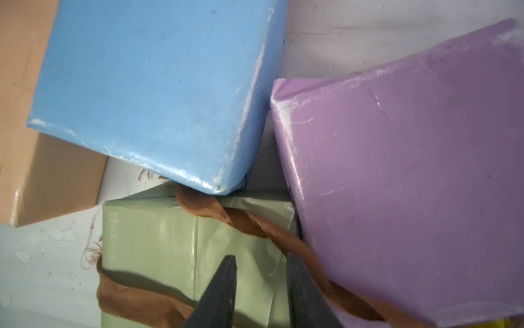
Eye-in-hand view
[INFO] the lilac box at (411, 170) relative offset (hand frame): right by 8cm; up by 4cm; forward by 2cm
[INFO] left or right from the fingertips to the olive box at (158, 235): left
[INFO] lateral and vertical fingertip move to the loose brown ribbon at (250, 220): left by 1cm; up by 1cm
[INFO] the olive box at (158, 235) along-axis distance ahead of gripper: 2cm
